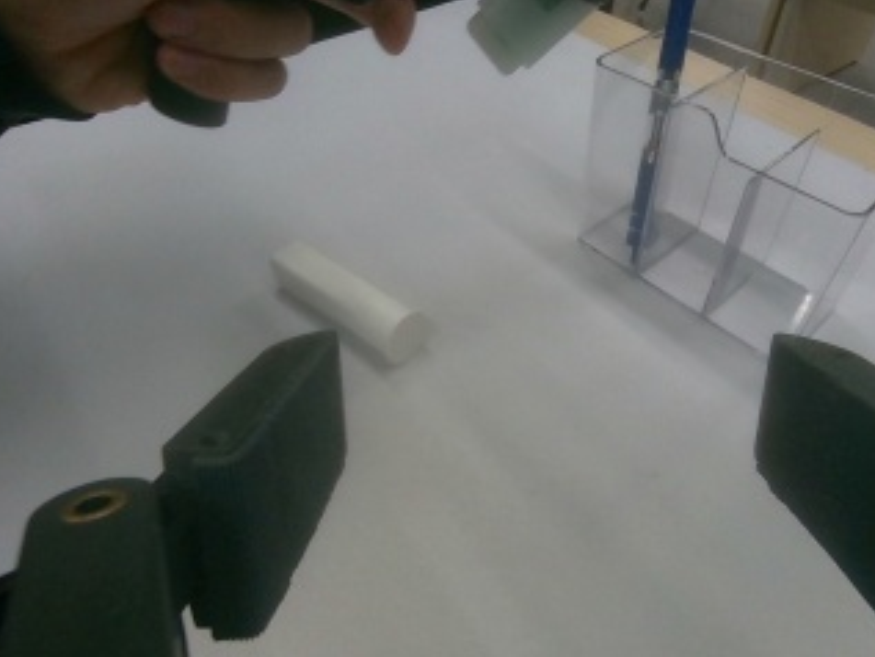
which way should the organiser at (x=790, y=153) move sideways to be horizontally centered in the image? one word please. Left
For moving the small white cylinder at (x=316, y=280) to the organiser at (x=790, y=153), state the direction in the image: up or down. Up
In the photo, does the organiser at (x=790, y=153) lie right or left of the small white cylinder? Right
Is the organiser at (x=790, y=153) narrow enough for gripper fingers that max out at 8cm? No
